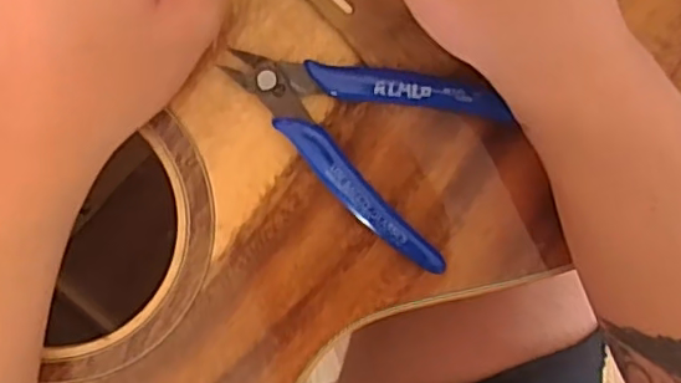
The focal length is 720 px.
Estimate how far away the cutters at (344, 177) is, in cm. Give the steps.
Opposite edges: (229, 49), (443, 272)
Real size ≈ 12.4 cm
Apparent size = √((443 - 229)² + (272 - 49)²) = 309 px
Depth = focal length · real size / apparent size = 720 · 12.4 / 309 = 28.9 cm
